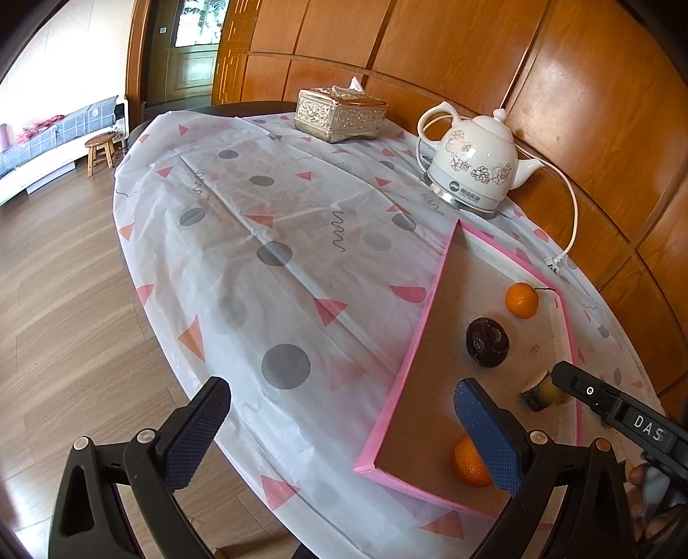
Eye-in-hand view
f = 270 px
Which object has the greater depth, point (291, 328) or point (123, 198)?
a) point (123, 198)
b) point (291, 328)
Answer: a
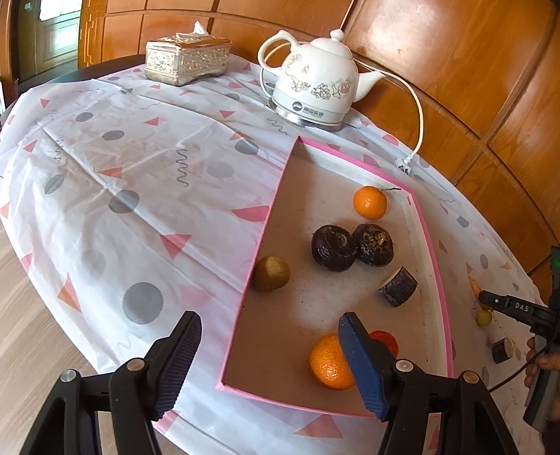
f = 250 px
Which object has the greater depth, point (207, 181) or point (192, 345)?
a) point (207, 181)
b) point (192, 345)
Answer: a
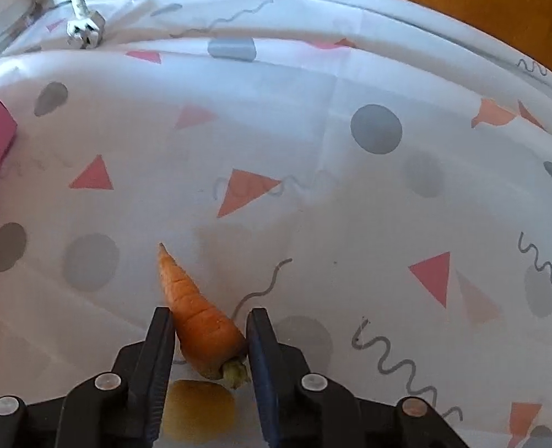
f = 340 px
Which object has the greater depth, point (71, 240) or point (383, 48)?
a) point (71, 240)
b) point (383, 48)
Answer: b
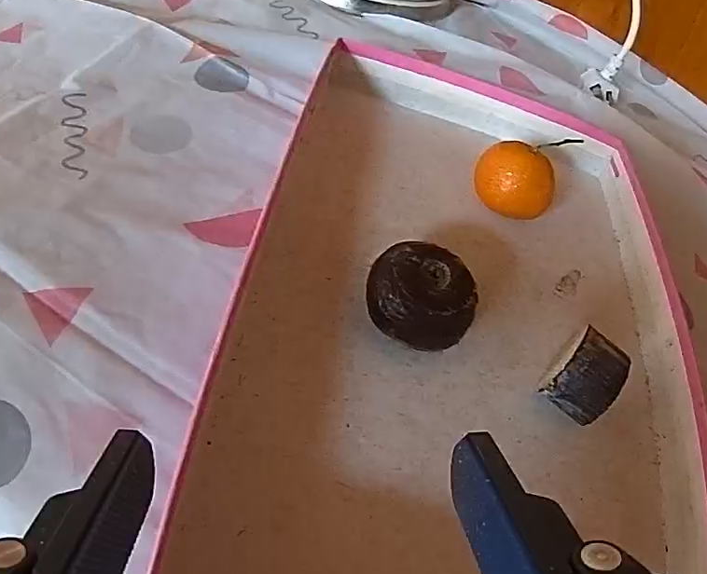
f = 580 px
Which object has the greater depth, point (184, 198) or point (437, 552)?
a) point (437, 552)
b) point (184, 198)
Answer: b
